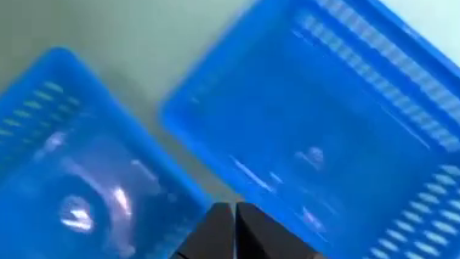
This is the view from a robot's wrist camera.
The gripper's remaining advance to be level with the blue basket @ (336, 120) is 14 centimeters.
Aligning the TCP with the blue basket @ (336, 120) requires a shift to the right.
